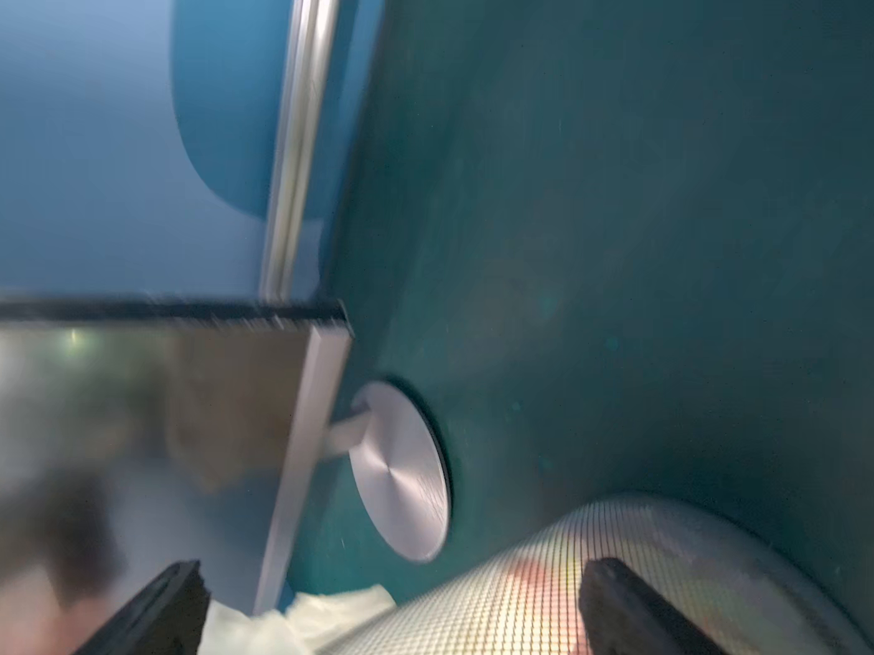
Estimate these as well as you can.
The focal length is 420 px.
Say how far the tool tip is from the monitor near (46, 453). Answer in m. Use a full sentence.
Right now, the monitor near (46, 453) is 0.153 m from the gripper tips.
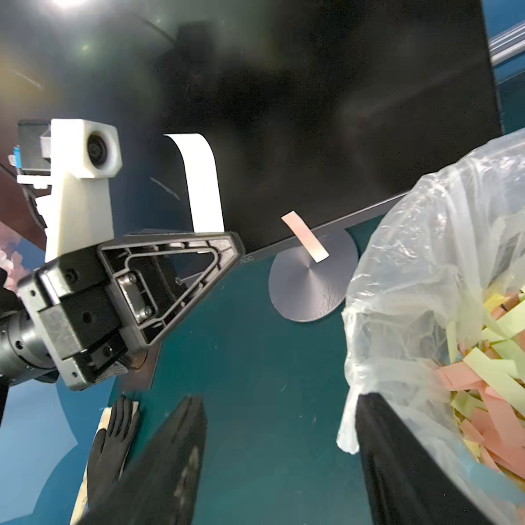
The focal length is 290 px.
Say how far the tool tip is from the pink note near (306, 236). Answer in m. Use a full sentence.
Right now, the pink note near (306, 236) is 0.280 m from the gripper tips.
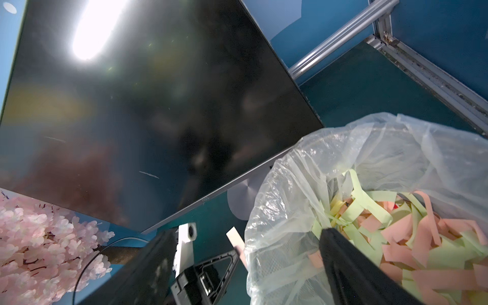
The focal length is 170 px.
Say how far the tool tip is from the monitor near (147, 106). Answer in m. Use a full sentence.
Right now, the monitor near (147, 106) is 0.229 m from the gripper tips.
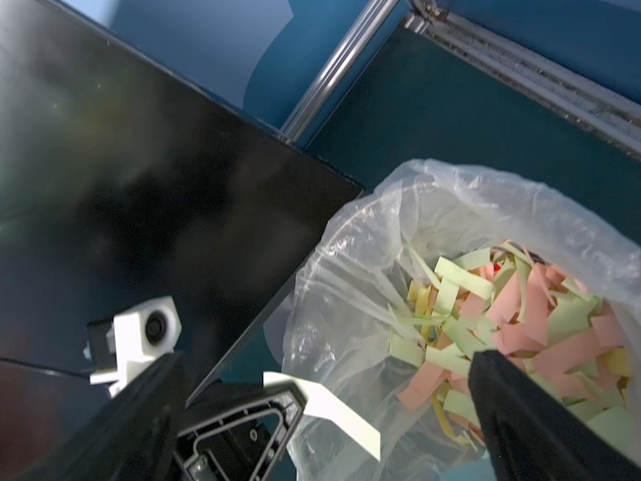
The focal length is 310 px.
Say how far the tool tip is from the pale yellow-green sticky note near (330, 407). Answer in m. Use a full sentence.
Right now, the pale yellow-green sticky note near (330, 407) is 0.111 m from the gripper tips.
